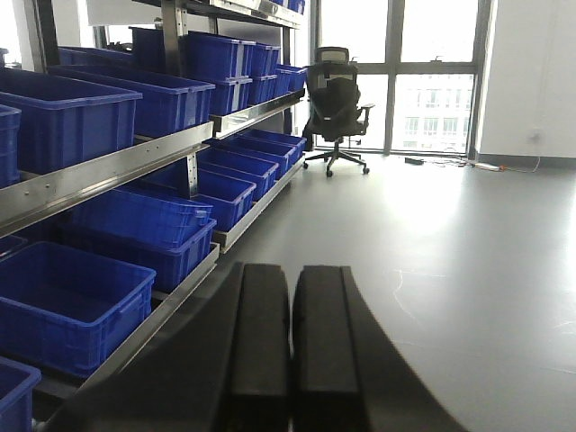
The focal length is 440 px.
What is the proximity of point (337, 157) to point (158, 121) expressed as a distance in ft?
9.068

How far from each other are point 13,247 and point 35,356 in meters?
0.425

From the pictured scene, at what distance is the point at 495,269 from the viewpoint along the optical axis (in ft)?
7.048

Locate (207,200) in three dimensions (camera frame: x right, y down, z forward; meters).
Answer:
(-0.320, 0.020, 2.032)

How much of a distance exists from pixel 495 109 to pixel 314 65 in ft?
5.645

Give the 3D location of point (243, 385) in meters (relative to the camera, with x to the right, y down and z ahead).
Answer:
(-0.006, 0.032, 0.076)

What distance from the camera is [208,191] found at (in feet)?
7.638

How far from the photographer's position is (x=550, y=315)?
1.759 m

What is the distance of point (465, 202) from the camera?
313.9 cm

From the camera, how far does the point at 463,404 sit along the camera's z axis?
1322 mm

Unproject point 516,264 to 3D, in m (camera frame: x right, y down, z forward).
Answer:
(1.176, 0.337, 2.197)

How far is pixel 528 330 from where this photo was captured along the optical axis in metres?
1.668

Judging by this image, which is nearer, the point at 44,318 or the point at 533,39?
the point at 44,318

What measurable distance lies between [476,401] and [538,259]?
1189 mm

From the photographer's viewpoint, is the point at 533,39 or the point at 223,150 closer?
the point at 223,150

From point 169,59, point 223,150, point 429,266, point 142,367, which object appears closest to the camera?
point 142,367

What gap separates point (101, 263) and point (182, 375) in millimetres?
1479

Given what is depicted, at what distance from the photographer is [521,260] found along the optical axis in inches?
87.76

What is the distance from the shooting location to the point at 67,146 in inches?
39.96

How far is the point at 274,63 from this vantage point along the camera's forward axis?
2.471 meters

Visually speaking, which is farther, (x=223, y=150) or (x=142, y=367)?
(x=223, y=150)

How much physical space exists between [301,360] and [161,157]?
141.8 cm

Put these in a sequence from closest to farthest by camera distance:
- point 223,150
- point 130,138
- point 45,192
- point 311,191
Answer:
point 45,192, point 130,138, point 223,150, point 311,191
